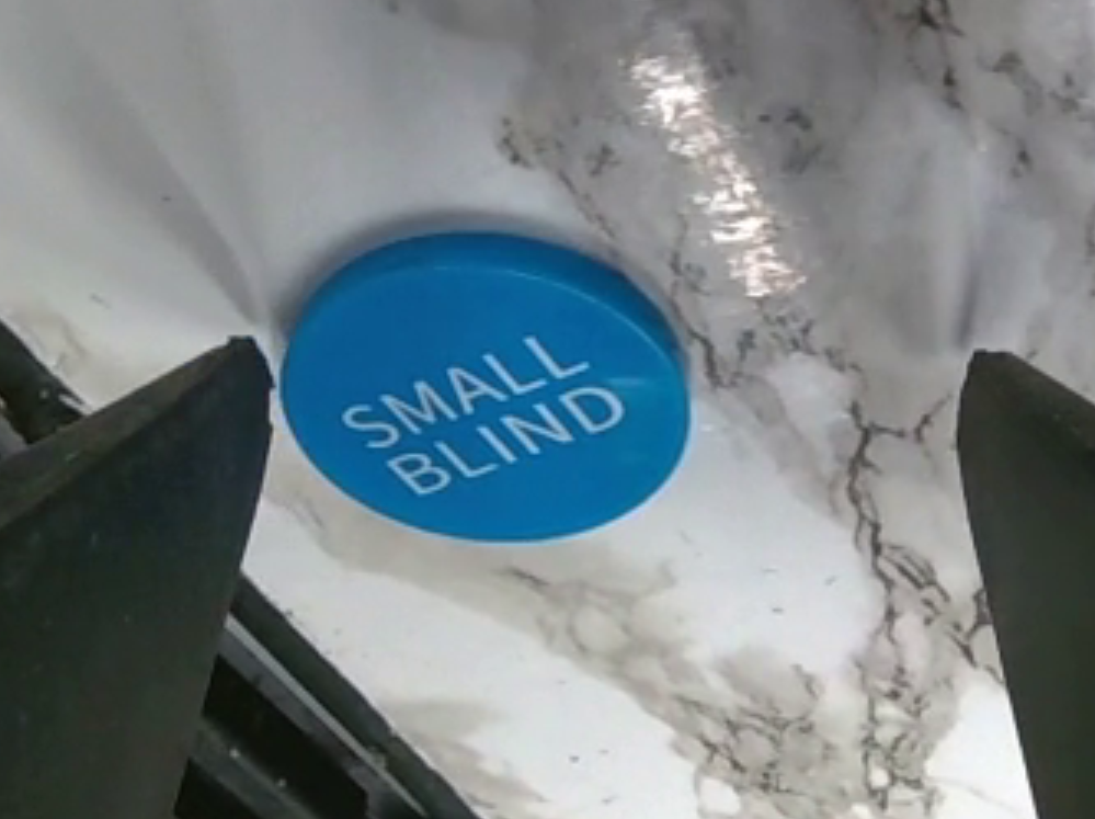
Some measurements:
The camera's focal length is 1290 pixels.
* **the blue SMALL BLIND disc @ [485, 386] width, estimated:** 1.9 in.
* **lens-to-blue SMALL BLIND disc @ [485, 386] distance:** 6.1 in.
